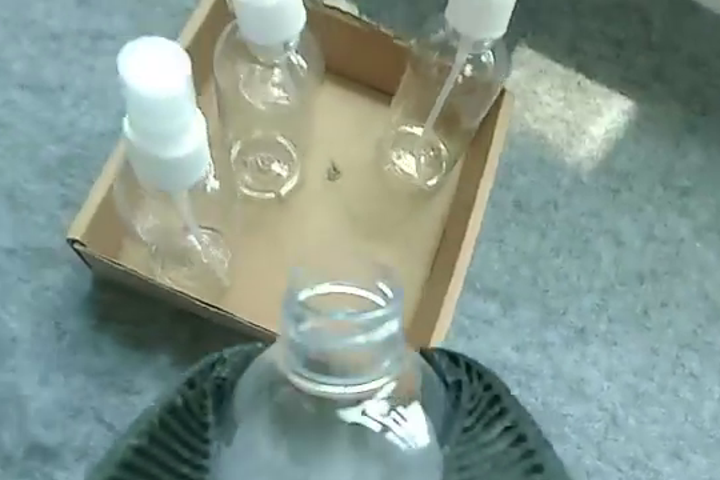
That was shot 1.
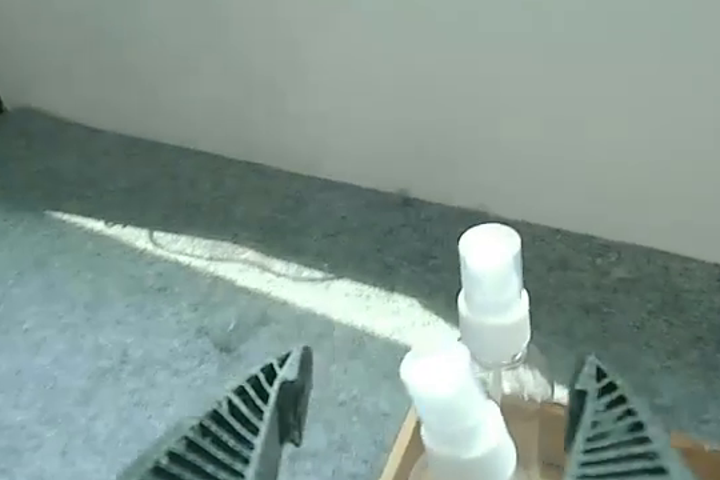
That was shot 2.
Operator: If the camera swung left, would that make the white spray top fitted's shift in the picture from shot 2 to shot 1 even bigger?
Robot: No
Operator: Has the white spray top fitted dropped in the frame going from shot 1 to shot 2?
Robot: Yes
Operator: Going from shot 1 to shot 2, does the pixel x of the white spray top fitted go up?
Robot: Yes
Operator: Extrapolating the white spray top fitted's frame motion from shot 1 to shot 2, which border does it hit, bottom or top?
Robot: Bottom
